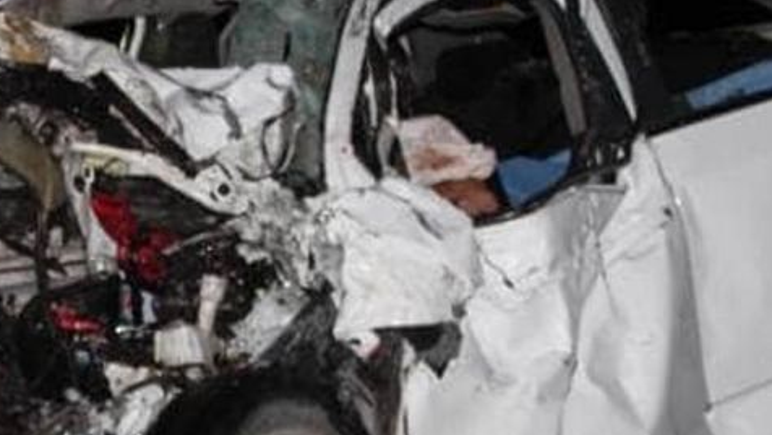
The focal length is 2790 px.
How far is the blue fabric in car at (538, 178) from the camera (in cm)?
679.1
